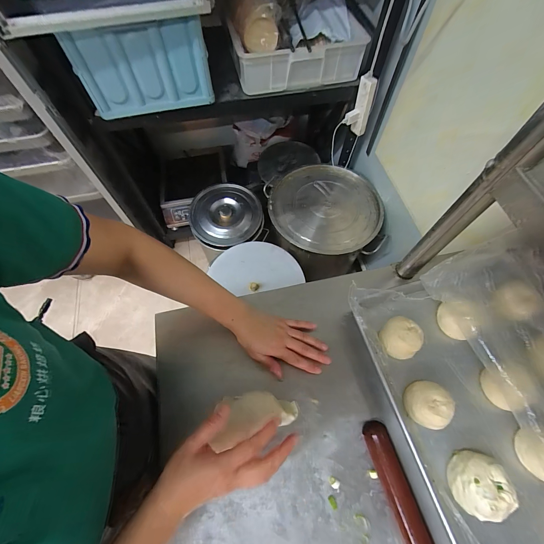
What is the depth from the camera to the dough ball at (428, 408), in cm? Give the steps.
Edge pixels: (403, 404), (455, 404)
Actual span across the line of sight ≈ 8.5 cm
Span in the image = 455 − 403 = 52 px
Focal length ≈ 270 px
Distance from the camera = focal length × actual span ÷ span in the image = 270 × 8.5 ÷ 52 = 44.1 cm
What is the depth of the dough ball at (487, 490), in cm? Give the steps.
Edge pixels: (481, 453), (481, 521)
Actual span across the line of sight ≈ 9.9 cm
Span in the image = 521 − 453 = 68 px
Distance from the camera = focal length × actual span ÷ span in the image = 270 × 9.9 ÷ 68 = 39.3 cm
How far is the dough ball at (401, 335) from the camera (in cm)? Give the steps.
Edge pixels: (378, 337), (424, 337)
Actual span across the line of sight ≈ 8.0 cm
Span in the image = 424 − 378 = 46 px
Distance from the camera = focal length × actual span ÷ span in the image = 270 × 8.0 ÷ 46 = 47.0 cm
